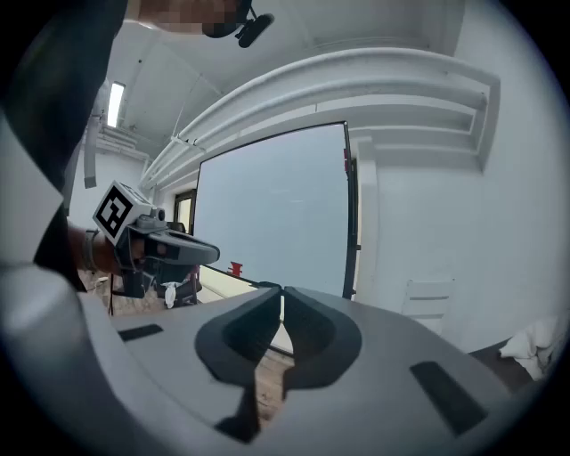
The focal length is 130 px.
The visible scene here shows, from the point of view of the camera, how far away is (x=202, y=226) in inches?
38.97

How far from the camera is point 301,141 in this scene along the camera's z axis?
0.67 meters

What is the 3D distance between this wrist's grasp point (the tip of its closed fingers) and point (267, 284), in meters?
0.64

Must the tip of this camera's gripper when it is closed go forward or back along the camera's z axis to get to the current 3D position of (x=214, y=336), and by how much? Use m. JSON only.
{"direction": "back", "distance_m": 0.062}

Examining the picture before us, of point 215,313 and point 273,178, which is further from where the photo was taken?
point 273,178

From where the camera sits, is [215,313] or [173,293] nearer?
[215,313]

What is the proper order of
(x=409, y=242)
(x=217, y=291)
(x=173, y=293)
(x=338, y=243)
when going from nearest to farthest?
1. (x=338, y=243)
2. (x=409, y=242)
3. (x=173, y=293)
4. (x=217, y=291)

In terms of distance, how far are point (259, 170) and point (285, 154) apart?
0.598 ft

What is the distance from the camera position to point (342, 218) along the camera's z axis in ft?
1.86

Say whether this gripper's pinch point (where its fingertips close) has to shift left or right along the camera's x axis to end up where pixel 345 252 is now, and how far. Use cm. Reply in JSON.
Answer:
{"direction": "right", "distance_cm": 26.9}

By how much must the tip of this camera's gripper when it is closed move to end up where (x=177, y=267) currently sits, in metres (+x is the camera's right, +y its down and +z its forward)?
(-0.140, 0.007, 0.044)

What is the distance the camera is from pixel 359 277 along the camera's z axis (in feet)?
2.57

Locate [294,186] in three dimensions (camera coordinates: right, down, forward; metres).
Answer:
(0.045, -0.191, 0.672)

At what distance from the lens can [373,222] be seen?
0.77 meters

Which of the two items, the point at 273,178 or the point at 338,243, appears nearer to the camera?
the point at 338,243

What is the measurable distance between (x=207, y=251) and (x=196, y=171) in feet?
7.22

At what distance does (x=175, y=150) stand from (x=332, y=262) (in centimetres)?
197.1

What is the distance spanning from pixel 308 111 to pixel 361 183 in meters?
0.64

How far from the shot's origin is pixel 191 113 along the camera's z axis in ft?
3.46

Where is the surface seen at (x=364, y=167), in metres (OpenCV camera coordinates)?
(0.535, -0.379, 0.795)

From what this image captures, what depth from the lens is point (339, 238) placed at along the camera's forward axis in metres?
0.57

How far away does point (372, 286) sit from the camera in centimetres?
74.4

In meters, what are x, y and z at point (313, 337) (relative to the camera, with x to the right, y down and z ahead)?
(0.017, 0.070, 0.067)

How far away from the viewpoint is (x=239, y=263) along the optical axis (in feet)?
2.64

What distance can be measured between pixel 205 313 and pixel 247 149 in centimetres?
97.2

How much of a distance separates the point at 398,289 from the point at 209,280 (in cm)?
232.4

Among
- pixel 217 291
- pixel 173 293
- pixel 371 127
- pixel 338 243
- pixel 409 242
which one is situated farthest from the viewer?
pixel 217 291
